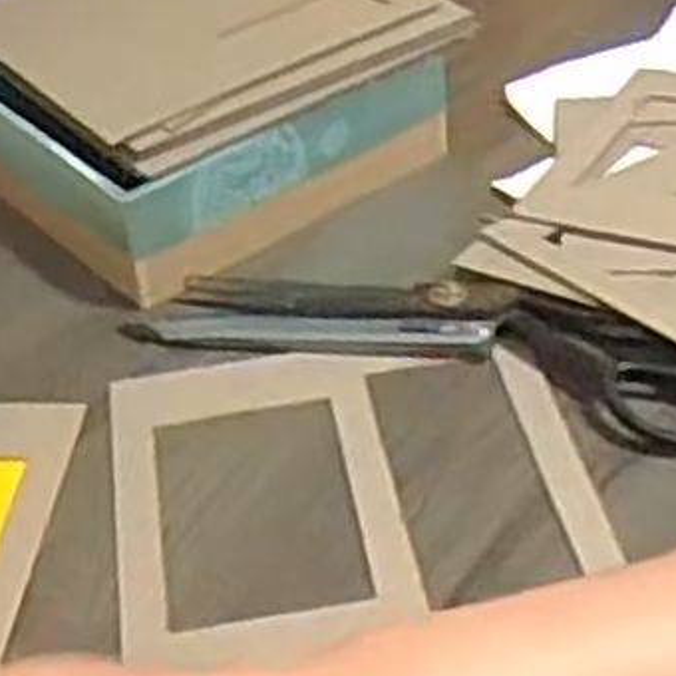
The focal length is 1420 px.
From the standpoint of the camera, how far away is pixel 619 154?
0.70 m

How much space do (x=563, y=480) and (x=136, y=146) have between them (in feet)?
0.74

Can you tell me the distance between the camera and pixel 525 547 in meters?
0.50

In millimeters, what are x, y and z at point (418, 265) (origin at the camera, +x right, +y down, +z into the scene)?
(38, -35, 679)

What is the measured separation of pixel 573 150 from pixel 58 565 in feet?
1.09

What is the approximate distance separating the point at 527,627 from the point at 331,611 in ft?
0.44

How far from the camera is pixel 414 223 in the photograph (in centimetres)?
70.7

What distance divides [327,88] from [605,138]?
15.3 centimetres

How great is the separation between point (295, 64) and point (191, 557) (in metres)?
0.25

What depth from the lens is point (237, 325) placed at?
600 millimetres

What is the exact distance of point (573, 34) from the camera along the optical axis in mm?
835

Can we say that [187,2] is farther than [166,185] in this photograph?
Yes

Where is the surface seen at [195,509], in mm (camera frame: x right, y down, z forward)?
(-52, 62, 521)

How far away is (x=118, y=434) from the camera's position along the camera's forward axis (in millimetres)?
559

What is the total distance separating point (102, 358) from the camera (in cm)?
59.8

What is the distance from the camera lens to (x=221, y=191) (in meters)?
0.61

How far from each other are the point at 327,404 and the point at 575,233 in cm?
14.1

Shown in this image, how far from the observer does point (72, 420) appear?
0.57 meters

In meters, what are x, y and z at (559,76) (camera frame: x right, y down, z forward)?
(0.115, -0.135, 0.737)
